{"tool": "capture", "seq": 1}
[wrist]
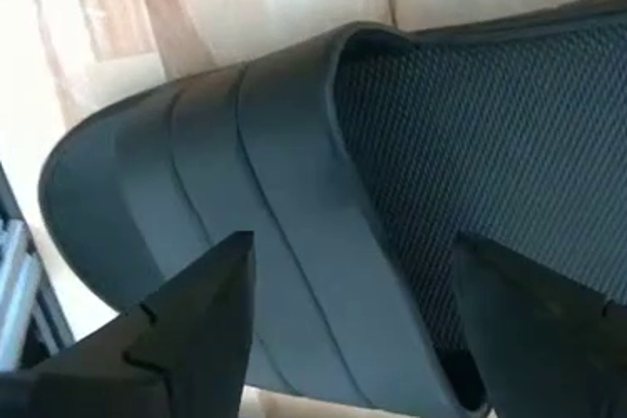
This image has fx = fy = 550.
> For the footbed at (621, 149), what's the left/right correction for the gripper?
0.059 m right
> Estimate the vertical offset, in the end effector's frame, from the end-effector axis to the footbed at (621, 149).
0.014 m up
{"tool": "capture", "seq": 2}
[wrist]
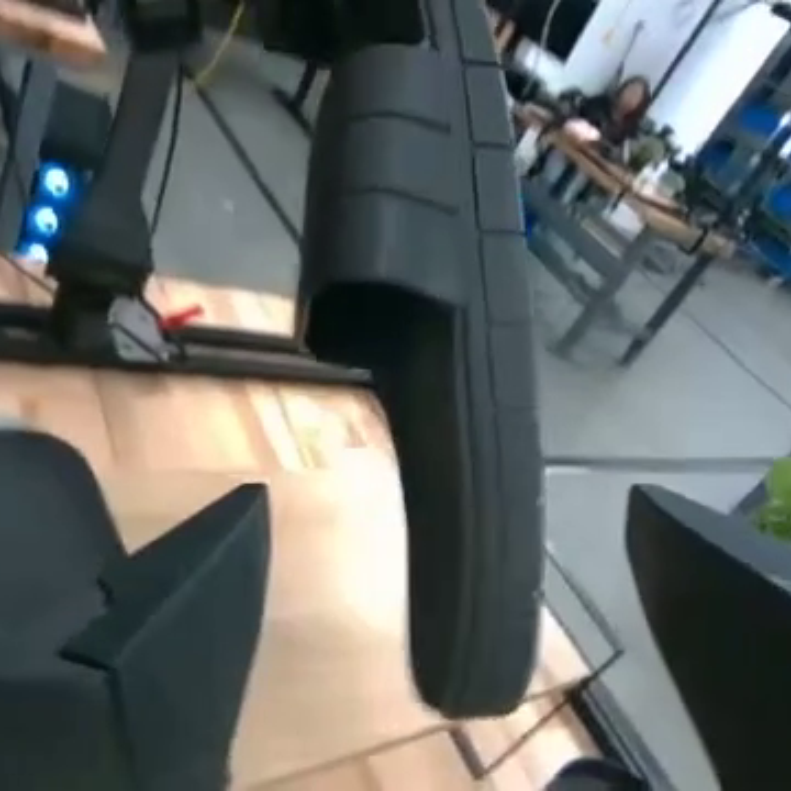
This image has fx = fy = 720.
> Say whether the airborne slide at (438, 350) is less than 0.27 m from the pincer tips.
Yes
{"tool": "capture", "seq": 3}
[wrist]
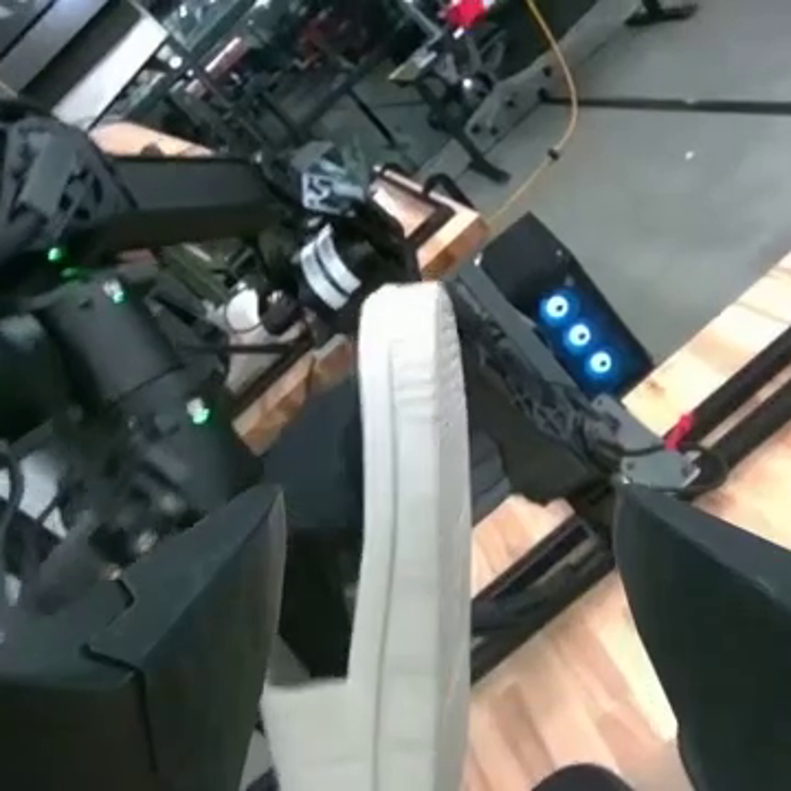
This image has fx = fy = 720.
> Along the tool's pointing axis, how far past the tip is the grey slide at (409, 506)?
0.094 m
